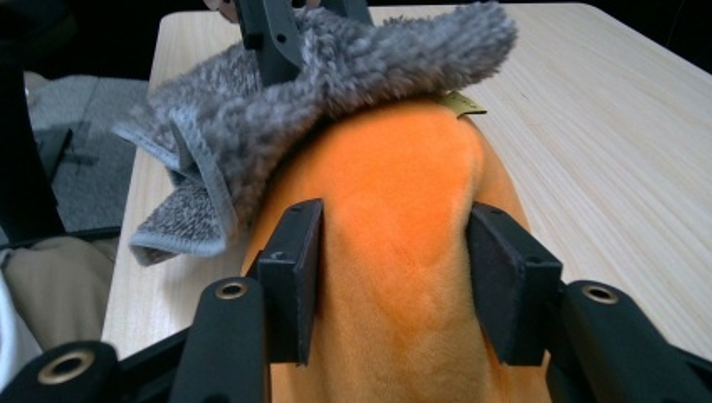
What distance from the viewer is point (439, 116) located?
125 mm

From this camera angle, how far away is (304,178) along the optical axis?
130 millimetres

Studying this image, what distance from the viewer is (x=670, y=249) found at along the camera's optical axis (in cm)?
24.1

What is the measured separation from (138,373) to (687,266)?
0.303 meters

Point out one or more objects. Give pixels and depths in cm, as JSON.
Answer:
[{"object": "plush", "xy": [395, 252], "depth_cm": 8.6}, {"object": "grey cloth", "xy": [318, 101], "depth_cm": 11.7}]

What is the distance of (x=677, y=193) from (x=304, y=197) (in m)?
0.307

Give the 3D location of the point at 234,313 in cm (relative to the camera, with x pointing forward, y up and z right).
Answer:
(6.2, -1.9, -2.1)

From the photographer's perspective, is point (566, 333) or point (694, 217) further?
point (694, 217)

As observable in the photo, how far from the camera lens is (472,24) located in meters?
0.125

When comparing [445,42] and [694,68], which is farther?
[694,68]

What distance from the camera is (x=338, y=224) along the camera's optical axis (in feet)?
0.300

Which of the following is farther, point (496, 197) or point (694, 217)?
point (694, 217)

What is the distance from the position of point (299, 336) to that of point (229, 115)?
0.079 metres

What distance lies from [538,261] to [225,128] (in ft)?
0.332

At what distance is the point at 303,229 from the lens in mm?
85

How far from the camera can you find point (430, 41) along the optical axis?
0.122m

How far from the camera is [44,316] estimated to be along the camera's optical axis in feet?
0.837

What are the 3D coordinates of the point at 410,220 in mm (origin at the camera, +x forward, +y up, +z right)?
(89, -5, 13)
